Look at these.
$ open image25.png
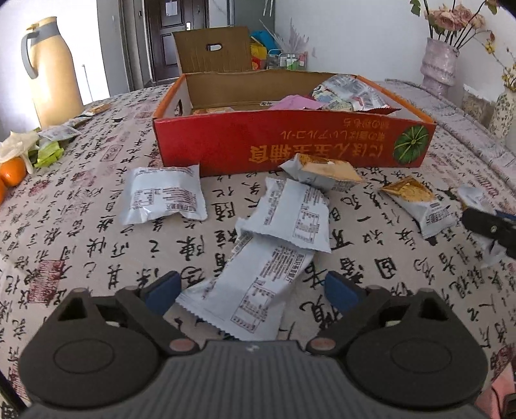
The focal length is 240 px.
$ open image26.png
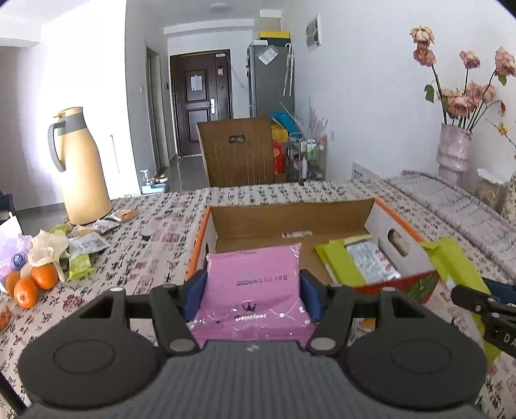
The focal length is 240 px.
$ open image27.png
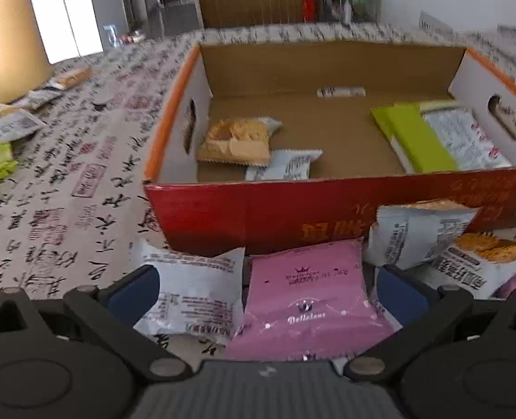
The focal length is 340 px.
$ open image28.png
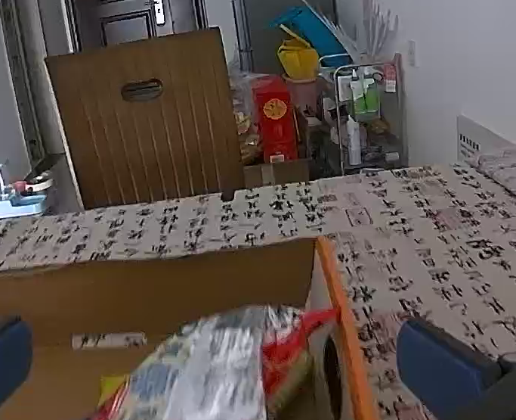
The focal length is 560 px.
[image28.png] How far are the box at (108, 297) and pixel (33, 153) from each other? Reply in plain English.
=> The distance from the box at (108, 297) to pixel (33, 153) is 3.459 metres.
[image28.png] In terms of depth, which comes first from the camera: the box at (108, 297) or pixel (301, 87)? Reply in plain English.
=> Weighing the box at (108, 297) against pixel (301, 87) for camera distance, the nearer is the box at (108, 297).
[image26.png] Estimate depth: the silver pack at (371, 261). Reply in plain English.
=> The distance between the lens and the silver pack at (371, 261) is 0.338 metres.
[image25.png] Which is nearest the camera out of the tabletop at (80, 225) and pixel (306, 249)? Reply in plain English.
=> Out of the tabletop at (80, 225) and pixel (306, 249), closest to the camera is pixel (306, 249).
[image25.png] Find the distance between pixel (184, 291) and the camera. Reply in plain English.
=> The depth at pixel (184, 291) is 0.137 metres.
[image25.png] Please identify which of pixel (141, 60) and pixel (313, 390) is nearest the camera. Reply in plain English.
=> Out of pixel (141, 60) and pixel (313, 390), closest to the camera is pixel (313, 390).
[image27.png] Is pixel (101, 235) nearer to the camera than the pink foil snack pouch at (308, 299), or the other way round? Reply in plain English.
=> From the camera's viewpoint, the closer of the pink foil snack pouch at (308, 299) and pixel (101, 235) is the pink foil snack pouch at (308, 299).
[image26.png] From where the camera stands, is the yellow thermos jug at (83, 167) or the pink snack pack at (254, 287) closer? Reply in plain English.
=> Between the pink snack pack at (254, 287) and the yellow thermos jug at (83, 167), the nearer to the camera turns out to be the pink snack pack.
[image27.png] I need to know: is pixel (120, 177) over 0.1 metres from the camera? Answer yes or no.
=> Yes
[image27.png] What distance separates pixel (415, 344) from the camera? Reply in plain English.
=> The depth at pixel (415, 344) is 0.066 metres.
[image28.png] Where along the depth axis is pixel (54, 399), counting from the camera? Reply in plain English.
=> The range from the camera to pixel (54, 399) is 0.342 metres.
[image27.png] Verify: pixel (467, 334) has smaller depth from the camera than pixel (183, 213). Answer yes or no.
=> Yes
